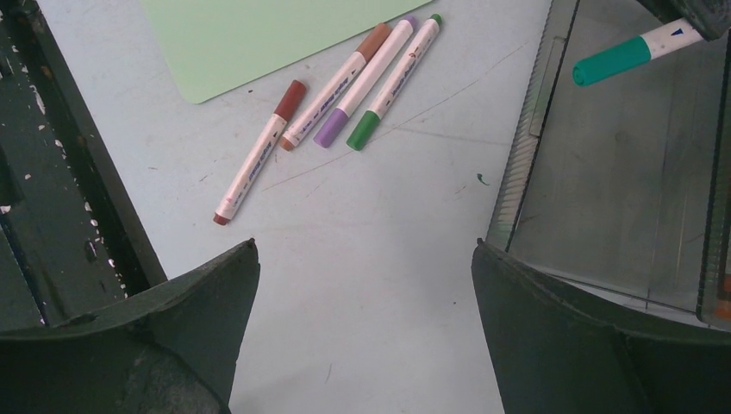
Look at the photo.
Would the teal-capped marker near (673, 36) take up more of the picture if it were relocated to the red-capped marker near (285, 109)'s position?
No
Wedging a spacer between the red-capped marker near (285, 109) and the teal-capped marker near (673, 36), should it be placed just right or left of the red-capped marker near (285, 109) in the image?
Right
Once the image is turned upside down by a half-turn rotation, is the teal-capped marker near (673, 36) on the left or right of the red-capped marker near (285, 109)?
Left
